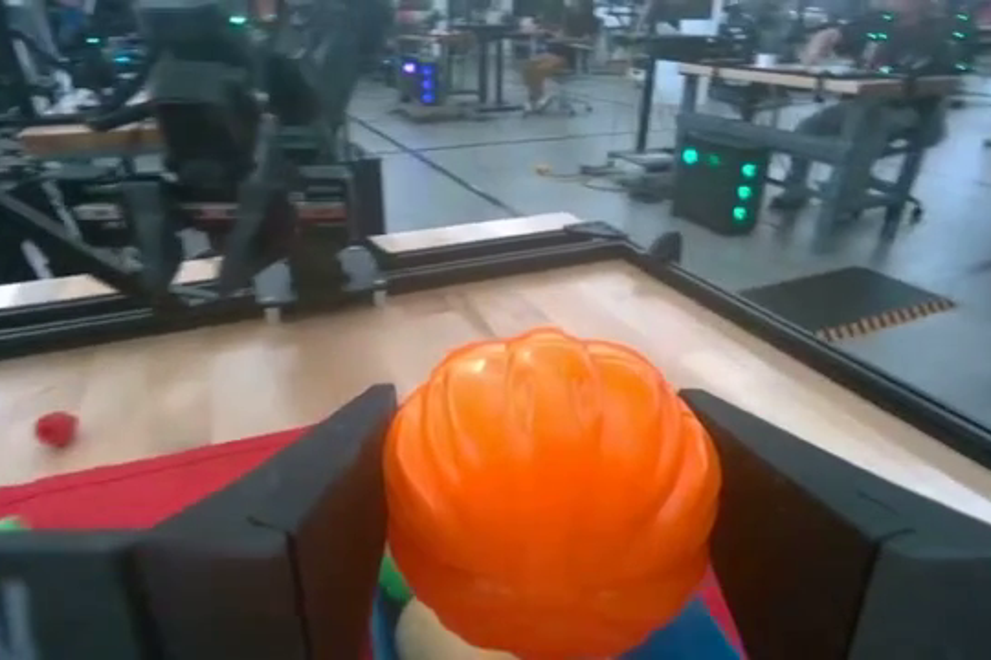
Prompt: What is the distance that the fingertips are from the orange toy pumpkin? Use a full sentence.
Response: Measured from the fingertips, the orange toy pumpkin is 3.2 cm away.

